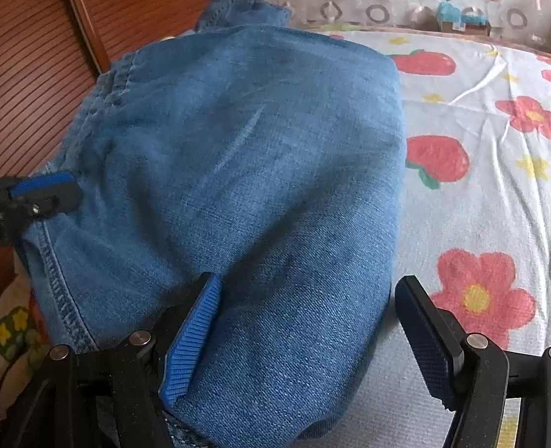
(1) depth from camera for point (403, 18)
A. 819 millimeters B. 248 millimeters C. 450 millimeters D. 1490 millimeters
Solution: D.
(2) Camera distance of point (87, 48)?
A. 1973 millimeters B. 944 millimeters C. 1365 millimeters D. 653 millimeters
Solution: D.
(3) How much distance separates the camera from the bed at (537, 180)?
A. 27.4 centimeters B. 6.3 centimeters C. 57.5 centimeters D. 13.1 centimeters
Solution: D.
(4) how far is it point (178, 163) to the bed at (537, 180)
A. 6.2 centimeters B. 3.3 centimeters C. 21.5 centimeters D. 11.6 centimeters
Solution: C.
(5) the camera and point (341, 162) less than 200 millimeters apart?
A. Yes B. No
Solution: A.
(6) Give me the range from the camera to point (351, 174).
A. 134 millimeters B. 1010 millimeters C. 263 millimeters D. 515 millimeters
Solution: A.
